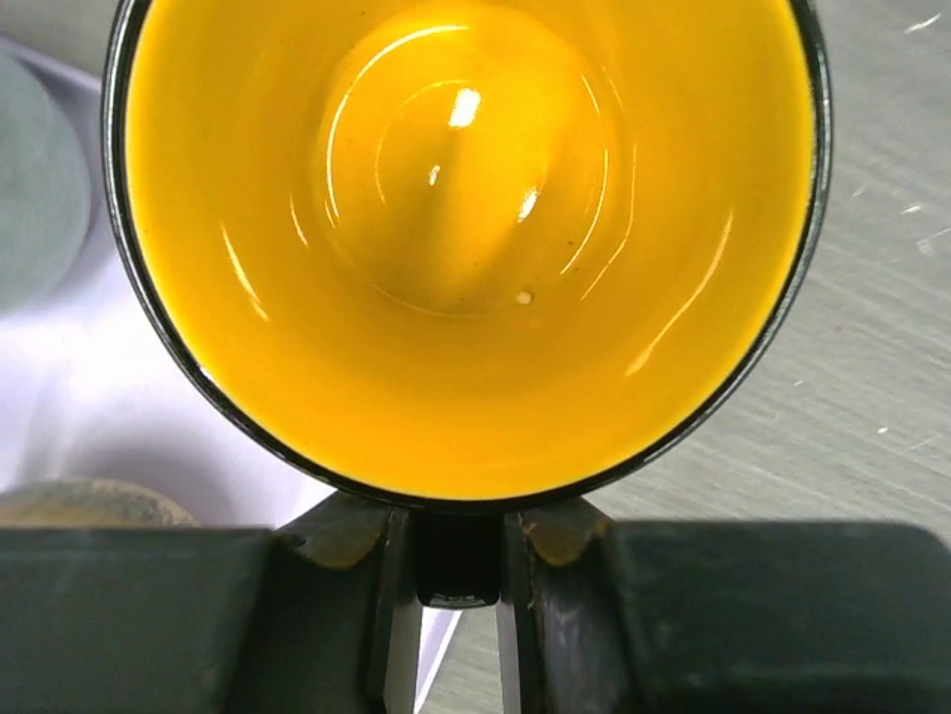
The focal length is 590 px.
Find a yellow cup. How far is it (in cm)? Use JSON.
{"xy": [467, 249], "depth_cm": 14.7}
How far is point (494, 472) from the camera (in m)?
0.09
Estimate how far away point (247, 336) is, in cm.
9.3
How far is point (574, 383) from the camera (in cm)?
10.4
